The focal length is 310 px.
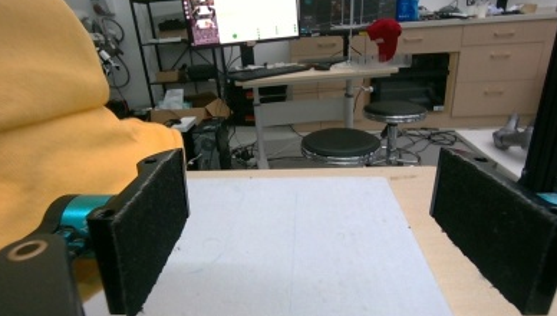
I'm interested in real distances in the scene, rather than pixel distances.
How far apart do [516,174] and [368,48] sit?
112.9cm

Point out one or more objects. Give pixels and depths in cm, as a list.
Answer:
- monitor [241,10]: 166.7 cm

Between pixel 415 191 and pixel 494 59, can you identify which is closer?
pixel 415 191

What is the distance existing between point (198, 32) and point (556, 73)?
61.10 inches

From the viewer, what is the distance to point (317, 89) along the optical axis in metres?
2.50

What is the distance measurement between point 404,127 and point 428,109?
0.787ft

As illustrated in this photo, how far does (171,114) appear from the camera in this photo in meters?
2.61

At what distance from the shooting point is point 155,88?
3.26 meters

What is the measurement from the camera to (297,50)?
2.52 m

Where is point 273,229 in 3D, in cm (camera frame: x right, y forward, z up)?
(-0.6, 35.3, -8.0)

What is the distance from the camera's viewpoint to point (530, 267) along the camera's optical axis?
0.215 feet

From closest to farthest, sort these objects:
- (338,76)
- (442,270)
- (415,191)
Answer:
(442,270)
(415,191)
(338,76)

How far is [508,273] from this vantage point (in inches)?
2.81

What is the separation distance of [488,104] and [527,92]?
0.28 m

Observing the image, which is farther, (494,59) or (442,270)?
(494,59)

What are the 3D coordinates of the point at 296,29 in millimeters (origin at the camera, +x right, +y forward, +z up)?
(100, 1718, 714)

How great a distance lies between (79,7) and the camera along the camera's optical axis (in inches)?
120.89

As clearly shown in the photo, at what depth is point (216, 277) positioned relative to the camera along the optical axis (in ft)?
0.95
